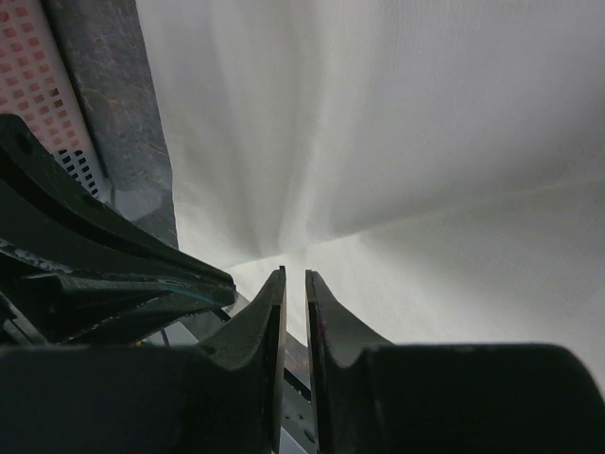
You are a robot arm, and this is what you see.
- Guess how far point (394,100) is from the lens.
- about 12 centimeters
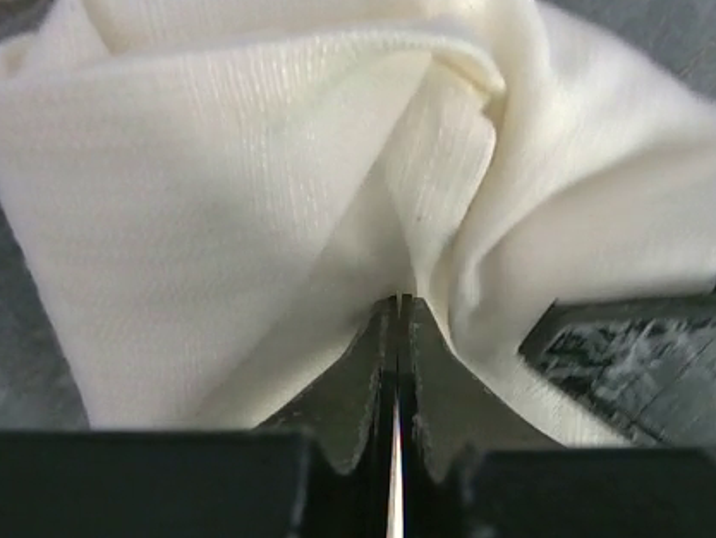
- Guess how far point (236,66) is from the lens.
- about 10 centimeters
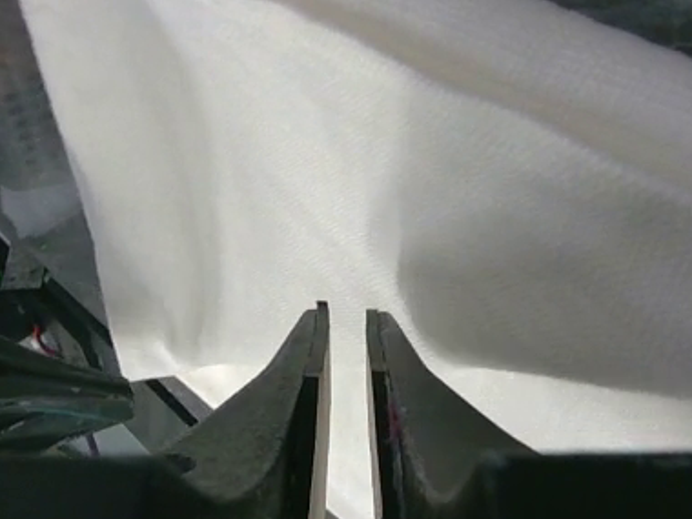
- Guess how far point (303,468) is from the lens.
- about 9 centimeters
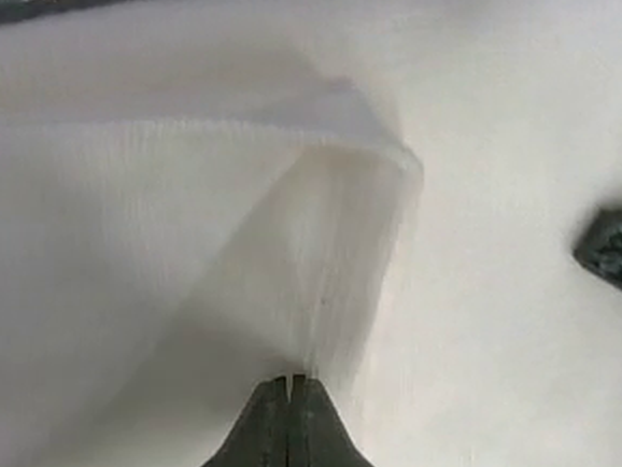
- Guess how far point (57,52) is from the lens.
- about 12 centimeters
